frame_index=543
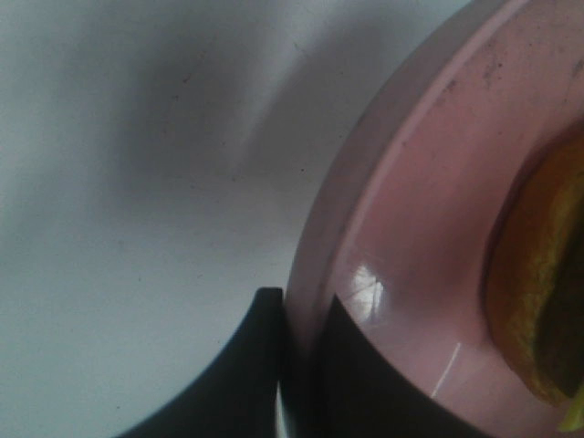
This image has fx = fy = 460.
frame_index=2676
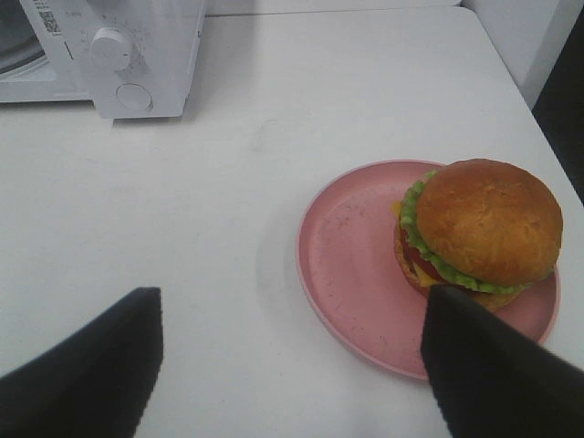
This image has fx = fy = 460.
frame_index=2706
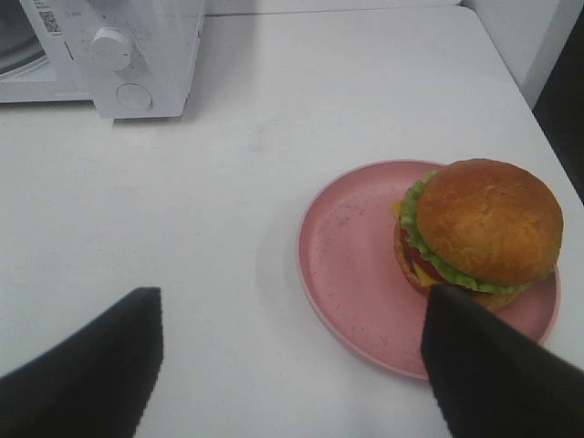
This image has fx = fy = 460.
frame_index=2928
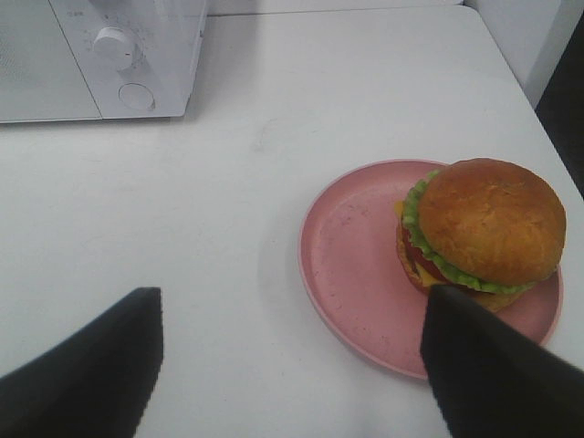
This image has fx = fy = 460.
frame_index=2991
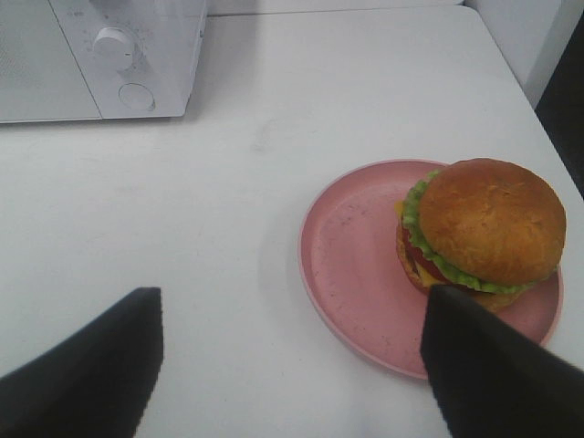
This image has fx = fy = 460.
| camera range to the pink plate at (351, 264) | 39.2cm |
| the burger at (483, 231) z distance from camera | 28.6cm |
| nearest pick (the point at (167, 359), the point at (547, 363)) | the point at (547, 363) |
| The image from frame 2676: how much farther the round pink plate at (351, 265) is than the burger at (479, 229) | 10.5cm |
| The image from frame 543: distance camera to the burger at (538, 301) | 12.9cm |
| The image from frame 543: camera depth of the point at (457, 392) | 13.8cm |
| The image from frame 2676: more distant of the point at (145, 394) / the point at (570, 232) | the point at (570, 232) |
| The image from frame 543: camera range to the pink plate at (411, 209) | 11.7cm |
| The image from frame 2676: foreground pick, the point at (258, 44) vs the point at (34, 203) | the point at (34, 203) |
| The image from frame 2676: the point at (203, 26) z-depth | 67.2cm |
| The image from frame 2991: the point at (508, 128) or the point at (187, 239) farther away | the point at (508, 128) |
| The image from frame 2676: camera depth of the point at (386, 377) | 33.9cm |
